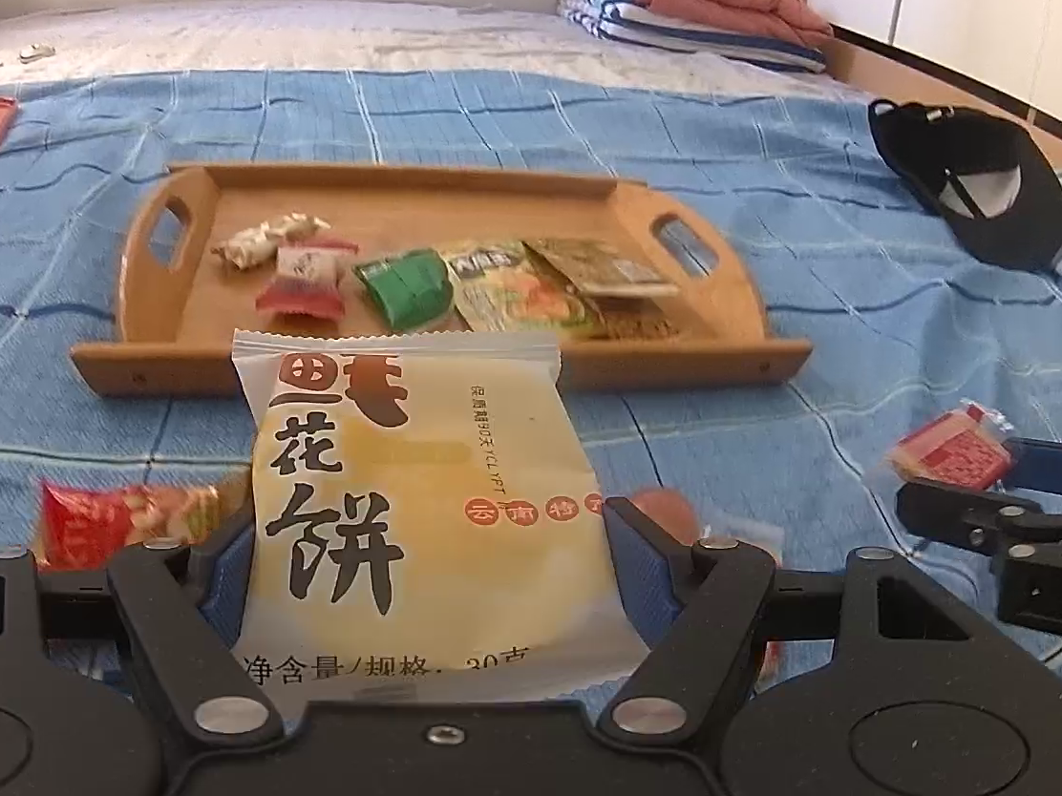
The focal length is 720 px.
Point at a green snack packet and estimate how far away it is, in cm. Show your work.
Location: (409, 288)
Edge pixels: (371, 301), (448, 277)
Size in pixels = sqrt((448 - 371)**2 + (301 - 277)**2) = 81 px
True size ~ 4.2 cm
Distance from the camera = focal length * true size / size in pixels = 720 * 4.2 / 81 = 37.3 cm
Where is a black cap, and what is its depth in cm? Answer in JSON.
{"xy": [934, 146], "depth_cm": 68.6}
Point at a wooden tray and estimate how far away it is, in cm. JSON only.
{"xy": [180, 309], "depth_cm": 35.8}
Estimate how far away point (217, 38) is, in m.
1.077
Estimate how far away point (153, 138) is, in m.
0.583
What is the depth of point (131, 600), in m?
0.080
